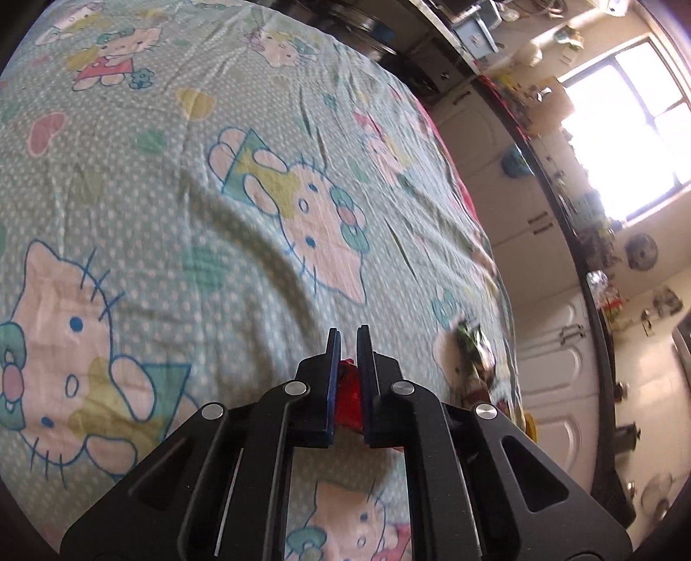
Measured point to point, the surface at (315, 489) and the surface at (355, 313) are 11cm apart.
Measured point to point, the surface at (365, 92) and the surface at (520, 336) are 132cm apart.
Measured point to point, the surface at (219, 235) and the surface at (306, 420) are 10cm apart.
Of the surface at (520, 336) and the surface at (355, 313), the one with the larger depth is the surface at (520, 336).
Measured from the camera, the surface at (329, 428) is 7cm away.
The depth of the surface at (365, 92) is 30cm.
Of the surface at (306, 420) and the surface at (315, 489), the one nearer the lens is the surface at (306, 420).
